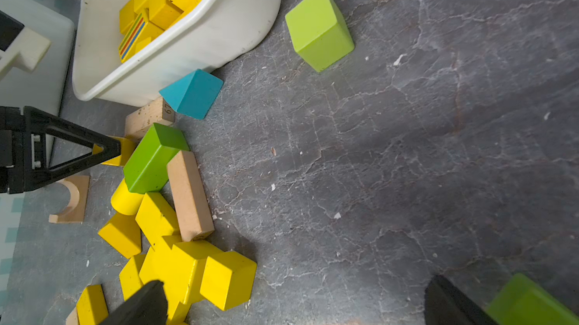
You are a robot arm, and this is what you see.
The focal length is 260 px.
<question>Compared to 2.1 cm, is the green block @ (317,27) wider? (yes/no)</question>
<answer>Yes.</answer>
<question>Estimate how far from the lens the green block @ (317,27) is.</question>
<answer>About 15.6 cm.</answer>
